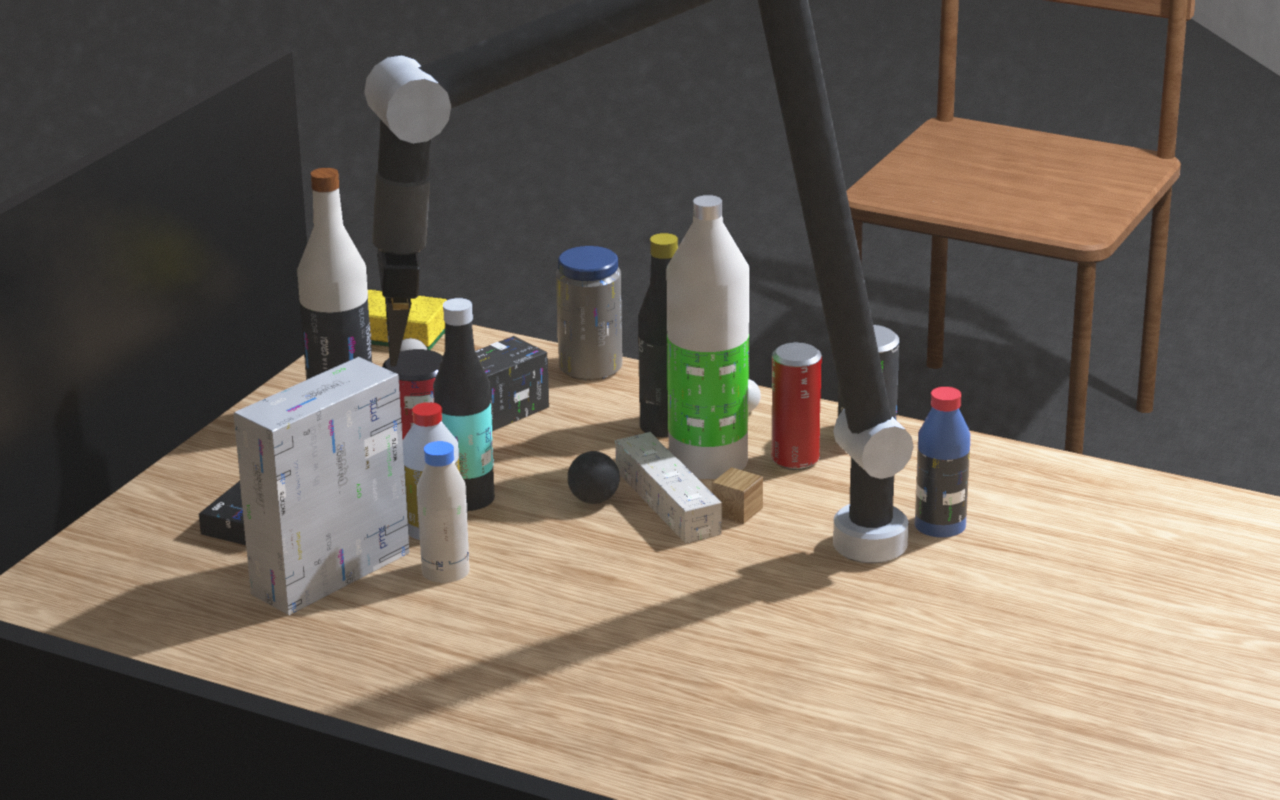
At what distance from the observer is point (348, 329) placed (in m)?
2.918

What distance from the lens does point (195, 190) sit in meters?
3.056

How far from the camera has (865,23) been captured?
618.3 cm

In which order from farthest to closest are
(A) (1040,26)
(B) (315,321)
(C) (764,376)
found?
(A) (1040,26)
(C) (764,376)
(B) (315,321)

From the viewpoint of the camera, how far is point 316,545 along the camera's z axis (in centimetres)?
262.1

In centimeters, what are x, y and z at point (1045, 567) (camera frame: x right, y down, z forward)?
(41.6, 17.2, 268.6)

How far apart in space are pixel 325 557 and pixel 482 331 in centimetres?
62.5

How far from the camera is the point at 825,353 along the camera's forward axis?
4.627 metres

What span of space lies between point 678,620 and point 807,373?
35.8cm

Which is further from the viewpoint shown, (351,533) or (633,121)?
(633,121)

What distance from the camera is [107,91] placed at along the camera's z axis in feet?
19.183

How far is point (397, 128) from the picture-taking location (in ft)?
7.448

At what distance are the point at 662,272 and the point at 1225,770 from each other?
85.7 centimetres

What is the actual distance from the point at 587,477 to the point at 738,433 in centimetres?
18.3

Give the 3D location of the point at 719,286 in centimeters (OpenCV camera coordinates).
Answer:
(8.4, -12.0, 275.7)

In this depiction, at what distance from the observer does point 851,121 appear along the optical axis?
5.622m

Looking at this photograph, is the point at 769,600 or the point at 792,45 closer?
the point at 792,45
